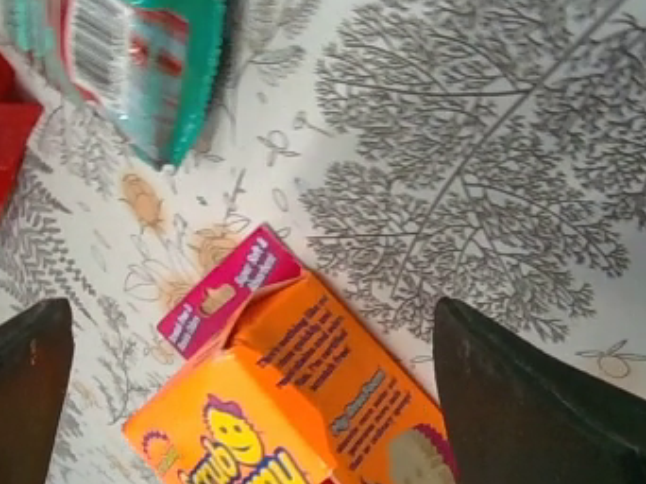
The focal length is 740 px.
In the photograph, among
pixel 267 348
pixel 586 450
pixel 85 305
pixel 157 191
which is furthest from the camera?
pixel 85 305

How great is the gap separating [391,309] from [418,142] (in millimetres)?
56

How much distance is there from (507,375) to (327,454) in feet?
0.323

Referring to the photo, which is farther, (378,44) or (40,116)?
(40,116)

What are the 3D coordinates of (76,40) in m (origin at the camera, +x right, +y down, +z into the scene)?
(-0.061, -0.050, 0.177)

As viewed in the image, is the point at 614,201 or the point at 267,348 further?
the point at 267,348

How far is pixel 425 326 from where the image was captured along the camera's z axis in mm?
204

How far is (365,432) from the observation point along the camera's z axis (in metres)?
0.201

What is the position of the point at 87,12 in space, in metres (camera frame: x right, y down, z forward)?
(-0.055, -0.054, 0.168)

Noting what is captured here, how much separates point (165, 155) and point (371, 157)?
60mm

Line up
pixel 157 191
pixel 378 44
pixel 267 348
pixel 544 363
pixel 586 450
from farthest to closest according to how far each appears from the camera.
pixel 157 191 > pixel 267 348 > pixel 378 44 > pixel 544 363 > pixel 586 450

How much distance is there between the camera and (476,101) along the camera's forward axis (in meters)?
0.155

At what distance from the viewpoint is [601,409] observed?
0.092 meters

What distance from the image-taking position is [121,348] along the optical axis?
1.084 feet

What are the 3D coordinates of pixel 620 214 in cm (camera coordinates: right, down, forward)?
(5.9, -0.6, 15.2)

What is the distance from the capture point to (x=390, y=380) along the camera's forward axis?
21.1 cm

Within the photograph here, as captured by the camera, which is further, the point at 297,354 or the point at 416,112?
the point at 297,354

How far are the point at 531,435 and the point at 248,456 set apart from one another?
0.436 ft

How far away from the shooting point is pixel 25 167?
0.941ft

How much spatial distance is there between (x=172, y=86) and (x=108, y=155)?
74 mm

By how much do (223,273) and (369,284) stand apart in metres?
0.058

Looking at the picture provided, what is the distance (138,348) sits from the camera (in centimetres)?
31.9

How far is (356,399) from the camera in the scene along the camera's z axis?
203 millimetres
